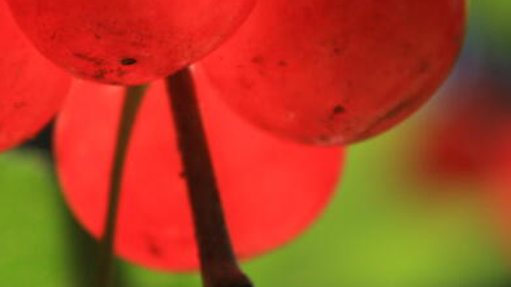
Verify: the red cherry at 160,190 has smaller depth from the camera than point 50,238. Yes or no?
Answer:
yes
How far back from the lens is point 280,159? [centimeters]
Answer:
14.6 centimeters, roughly.
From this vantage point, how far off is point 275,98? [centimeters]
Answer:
Maybe 13.1 centimeters.
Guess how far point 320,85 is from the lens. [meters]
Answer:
I'd estimate 0.131 meters.
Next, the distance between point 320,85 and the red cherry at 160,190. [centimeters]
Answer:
My estimate is 2.1 centimeters.
